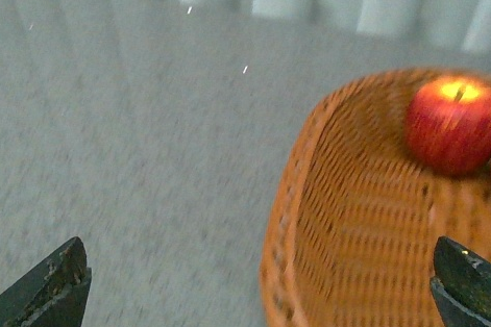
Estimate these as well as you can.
Q1. How far the fingers are from the red apple located at 458,114? Measure in centimeters. Digits only.
A1. 25.5

